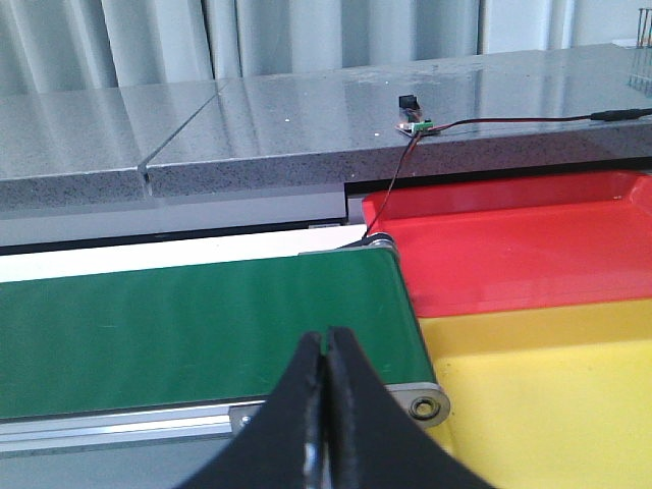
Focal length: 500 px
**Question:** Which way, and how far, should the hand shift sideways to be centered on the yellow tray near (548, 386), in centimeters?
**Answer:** right by 14.8 cm

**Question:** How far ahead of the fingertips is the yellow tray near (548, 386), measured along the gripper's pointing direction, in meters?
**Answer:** 0.186 m

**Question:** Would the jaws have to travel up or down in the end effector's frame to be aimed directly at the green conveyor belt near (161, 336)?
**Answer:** down

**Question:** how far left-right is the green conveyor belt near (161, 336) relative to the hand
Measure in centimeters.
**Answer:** left by 10.7 cm

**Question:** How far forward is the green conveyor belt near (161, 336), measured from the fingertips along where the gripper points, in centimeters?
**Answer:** 17.9 cm

